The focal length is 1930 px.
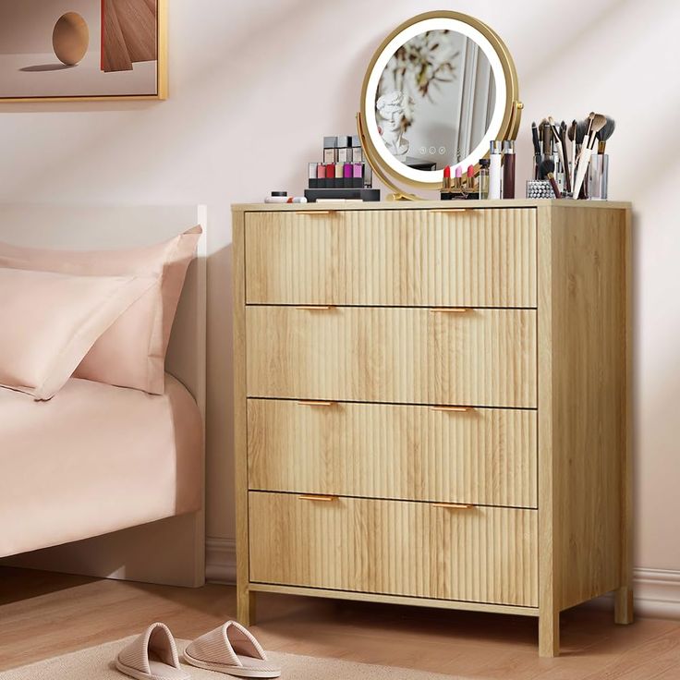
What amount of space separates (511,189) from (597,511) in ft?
2.42

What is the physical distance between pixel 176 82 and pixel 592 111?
125 centimetres

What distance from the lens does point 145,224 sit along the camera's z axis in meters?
5.12

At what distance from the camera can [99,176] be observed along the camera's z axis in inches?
211

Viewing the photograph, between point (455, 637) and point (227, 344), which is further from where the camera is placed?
point (227, 344)

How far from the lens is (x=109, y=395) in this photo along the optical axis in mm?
4614

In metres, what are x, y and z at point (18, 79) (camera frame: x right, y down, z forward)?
(-0.90, -0.73, 5.43)

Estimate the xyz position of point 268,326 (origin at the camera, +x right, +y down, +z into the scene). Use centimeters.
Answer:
(-16, -3, 433)

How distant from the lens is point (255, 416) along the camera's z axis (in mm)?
4372

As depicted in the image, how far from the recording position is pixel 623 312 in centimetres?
444

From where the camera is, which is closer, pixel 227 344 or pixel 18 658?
pixel 18 658

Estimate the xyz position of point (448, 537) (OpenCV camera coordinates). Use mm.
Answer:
(231, 419, 4105)

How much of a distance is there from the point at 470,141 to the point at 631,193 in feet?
1.32

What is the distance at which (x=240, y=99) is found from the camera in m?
5.09

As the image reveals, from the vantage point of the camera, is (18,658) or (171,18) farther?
(171,18)

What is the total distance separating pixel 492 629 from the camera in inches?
172

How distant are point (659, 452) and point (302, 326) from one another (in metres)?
0.90

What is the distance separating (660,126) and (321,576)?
1.29m

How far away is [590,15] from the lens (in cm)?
452

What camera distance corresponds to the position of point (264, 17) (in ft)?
16.5

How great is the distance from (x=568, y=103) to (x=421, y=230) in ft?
2.24
